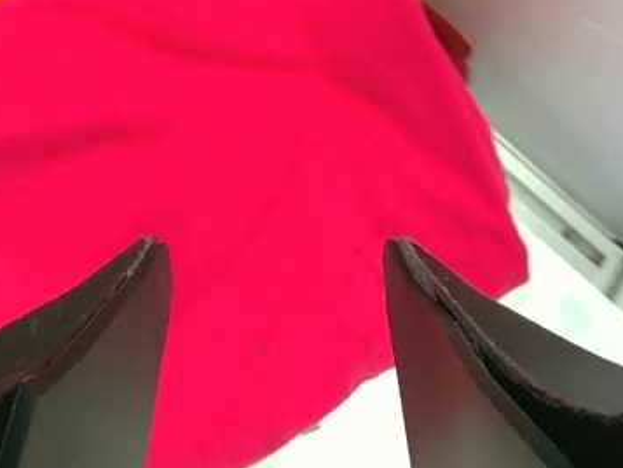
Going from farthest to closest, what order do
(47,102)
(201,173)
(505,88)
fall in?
(505,88), (201,173), (47,102)

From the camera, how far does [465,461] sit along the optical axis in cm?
8.9

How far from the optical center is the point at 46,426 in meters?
0.07

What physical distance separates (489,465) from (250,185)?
0.647ft

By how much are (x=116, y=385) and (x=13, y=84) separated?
6.21 inches

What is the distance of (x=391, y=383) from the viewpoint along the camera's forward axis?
0.36 meters

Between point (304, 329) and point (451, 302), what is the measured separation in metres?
0.18

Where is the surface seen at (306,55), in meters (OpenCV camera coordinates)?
(-0.002, -0.070, 0.264)

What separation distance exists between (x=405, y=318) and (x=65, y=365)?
0.07m

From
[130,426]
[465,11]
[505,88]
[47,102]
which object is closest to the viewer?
[130,426]

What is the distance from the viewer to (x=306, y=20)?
0.26 metres

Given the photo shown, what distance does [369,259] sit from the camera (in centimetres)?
28.4

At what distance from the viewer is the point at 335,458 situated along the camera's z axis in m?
0.35

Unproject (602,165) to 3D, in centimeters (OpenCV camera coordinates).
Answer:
(16.4, -3.9, 39.1)

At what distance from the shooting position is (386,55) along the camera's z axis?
0.27 metres

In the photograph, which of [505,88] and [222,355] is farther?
[505,88]

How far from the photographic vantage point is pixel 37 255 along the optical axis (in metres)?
0.24

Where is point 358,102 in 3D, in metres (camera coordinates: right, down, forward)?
(0.019, -0.053, 0.276)

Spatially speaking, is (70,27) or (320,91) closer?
(70,27)

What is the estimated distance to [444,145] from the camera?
281 mm

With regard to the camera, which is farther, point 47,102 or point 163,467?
point 163,467

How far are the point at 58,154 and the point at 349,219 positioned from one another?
0.378ft

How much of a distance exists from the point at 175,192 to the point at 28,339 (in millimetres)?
170
